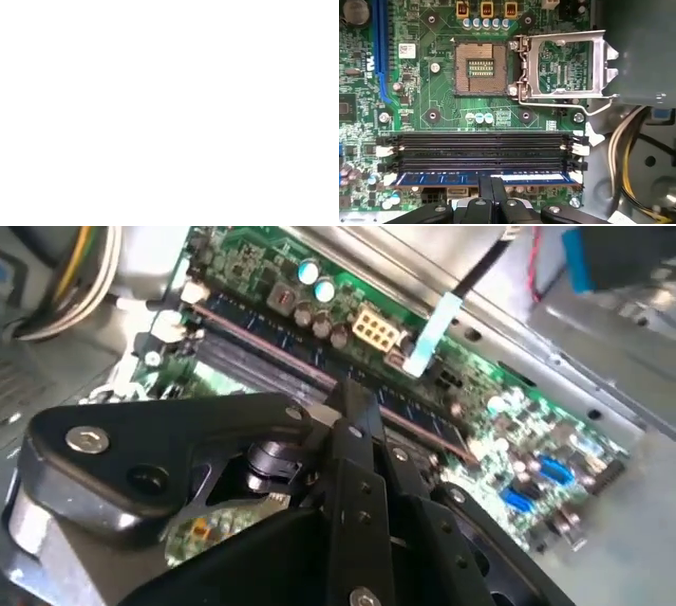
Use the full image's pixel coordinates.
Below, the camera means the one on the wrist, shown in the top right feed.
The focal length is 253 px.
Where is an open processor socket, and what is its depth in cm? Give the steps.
Pixel: (480, 67)
Edges: (480, 43), (480, 95)
Span in the image = 95 - 43 = 52 px
Real span ≈ 4.0 cm
Depth = focal length · real span / span in the image = 253 · 4.0 / 52 = 19.5 cm
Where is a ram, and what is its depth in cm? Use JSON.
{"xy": [434, 179], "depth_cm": 19.3}
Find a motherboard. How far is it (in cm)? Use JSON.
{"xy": [427, 97], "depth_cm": 20.2}
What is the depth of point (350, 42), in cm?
19.6
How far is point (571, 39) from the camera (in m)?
0.18
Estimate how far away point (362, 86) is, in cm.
20.0
